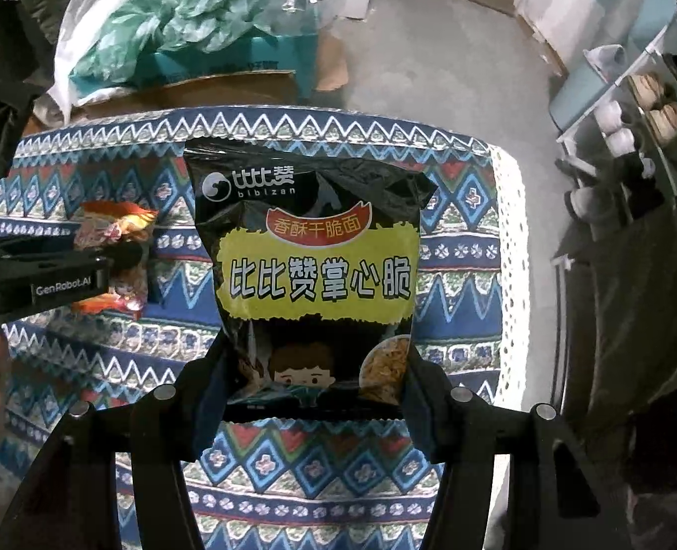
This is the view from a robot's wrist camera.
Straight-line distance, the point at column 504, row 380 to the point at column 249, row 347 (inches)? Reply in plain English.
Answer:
In the real scene, the point at column 504, row 380 and the point at column 249, row 347 are separated by 7.5 inches, point to point.
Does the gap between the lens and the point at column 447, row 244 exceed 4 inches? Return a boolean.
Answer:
true
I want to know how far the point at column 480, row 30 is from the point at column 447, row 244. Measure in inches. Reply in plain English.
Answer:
The 3D distance between the point at column 480, row 30 and the point at column 447, row 244 comes to 49.0 inches.
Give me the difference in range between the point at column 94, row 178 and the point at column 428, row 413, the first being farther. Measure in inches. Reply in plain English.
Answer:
Seen from the camera, the point at column 94, row 178 lies further off than the point at column 428, row 413 by about 5.1 inches.
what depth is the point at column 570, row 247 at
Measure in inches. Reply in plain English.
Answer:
In camera coordinates, the point at column 570, row 247 has a depth of 26.8 inches.
